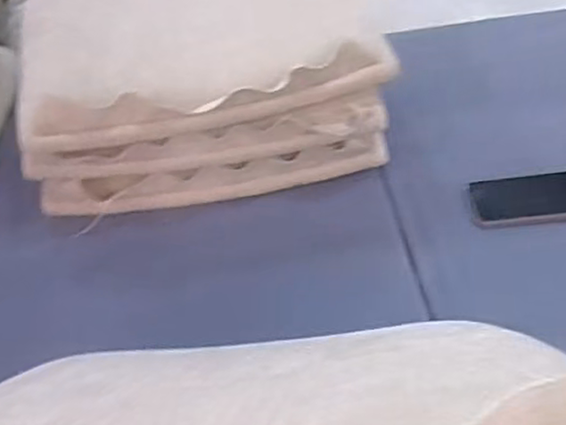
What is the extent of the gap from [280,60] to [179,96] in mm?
160

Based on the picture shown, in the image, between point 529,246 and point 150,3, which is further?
point 150,3

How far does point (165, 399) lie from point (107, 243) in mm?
497

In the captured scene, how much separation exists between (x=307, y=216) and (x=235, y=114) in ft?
0.594

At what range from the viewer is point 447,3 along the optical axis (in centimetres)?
174.1

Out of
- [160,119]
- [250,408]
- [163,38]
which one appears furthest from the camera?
[163,38]

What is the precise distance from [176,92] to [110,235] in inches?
9.14

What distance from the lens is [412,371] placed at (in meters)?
0.420

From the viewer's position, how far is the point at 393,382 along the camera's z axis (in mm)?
403

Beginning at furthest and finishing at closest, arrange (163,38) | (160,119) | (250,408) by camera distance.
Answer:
(163,38), (160,119), (250,408)

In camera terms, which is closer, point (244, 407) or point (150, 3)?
point (244, 407)

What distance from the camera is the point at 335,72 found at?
79.8 centimetres

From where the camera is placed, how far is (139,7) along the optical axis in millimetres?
933

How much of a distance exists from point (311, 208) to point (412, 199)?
0.132m

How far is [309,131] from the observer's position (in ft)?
2.679

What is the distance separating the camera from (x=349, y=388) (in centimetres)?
39.8

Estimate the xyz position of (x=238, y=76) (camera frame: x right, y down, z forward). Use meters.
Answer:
(-0.053, -0.164, 0.815)

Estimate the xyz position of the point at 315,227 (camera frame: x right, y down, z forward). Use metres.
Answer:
(0.042, 0.019, 0.888)

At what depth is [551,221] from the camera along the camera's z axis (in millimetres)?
840

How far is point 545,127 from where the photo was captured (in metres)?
0.966

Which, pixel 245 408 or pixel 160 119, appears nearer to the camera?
pixel 245 408

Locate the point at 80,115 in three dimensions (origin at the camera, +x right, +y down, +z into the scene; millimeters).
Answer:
(-227, -109, 764)

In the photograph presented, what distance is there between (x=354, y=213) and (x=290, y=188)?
9.2cm
